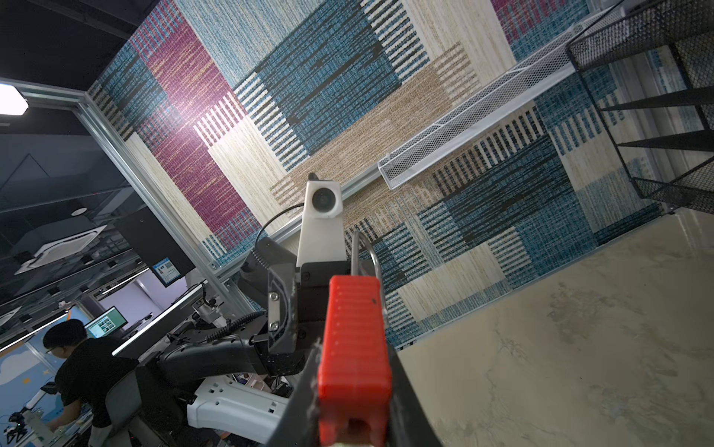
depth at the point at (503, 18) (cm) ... 50
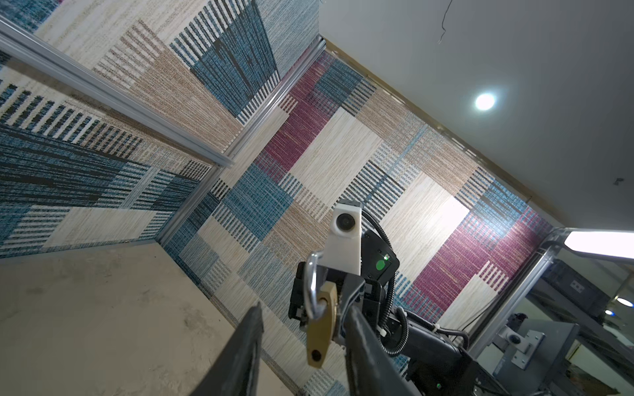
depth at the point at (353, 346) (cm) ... 8
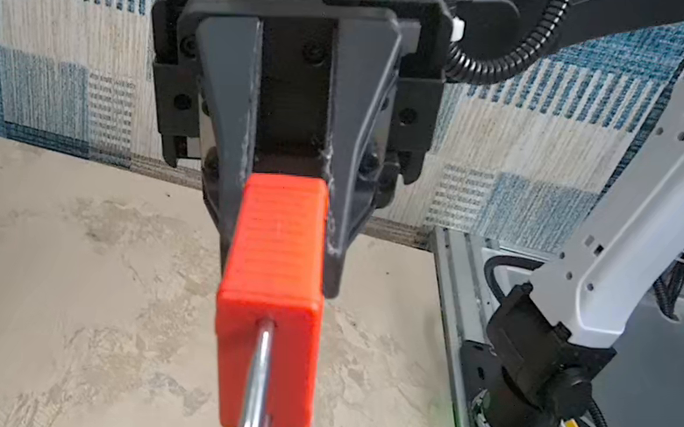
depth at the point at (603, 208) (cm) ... 48
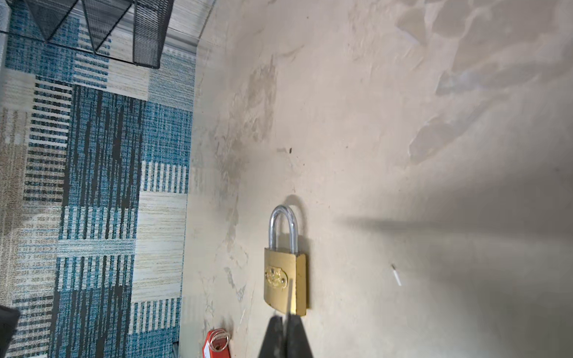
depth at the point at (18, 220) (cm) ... 49
